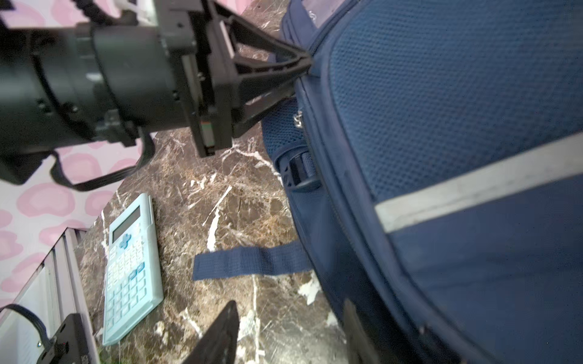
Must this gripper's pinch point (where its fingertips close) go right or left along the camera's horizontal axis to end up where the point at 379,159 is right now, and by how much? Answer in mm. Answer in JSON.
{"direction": "right", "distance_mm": 42}

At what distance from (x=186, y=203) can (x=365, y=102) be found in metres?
0.26

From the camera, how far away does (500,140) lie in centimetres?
7.2

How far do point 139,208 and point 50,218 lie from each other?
272 millimetres

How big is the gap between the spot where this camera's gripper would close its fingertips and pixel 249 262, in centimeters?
11.2

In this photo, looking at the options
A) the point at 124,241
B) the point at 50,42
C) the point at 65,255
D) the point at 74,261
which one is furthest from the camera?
the point at 65,255

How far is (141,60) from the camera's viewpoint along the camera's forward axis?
0.11m

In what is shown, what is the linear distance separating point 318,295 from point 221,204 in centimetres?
15.0

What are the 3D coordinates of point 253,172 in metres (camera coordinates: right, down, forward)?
(-0.044, -0.011, 0.247)

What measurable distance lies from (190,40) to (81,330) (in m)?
0.38

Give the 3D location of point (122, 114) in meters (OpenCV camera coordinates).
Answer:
(-0.094, -0.036, 0.115)

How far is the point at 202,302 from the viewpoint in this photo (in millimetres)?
205

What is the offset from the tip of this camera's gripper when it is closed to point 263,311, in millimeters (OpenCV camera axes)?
(-21, 52, 80)

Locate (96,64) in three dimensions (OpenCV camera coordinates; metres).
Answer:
(-0.096, -0.055, 0.102)

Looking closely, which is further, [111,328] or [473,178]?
[111,328]

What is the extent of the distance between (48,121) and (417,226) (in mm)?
178

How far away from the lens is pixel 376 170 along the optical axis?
0.302 ft

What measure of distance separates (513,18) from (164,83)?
0.16m

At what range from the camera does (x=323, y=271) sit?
14.3 cm

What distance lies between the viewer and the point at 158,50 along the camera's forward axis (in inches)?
4.35

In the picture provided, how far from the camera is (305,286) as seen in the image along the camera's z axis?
0.547 feet

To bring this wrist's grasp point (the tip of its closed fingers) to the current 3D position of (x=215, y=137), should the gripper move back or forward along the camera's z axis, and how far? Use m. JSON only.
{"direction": "forward", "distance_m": 0.055}

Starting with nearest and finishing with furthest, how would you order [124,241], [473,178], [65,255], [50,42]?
[473,178] → [50,42] → [124,241] → [65,255]

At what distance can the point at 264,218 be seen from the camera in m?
0.21

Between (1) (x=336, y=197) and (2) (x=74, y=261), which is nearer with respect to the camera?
(1) (x=336, y=197)

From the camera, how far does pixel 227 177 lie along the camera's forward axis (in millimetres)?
264
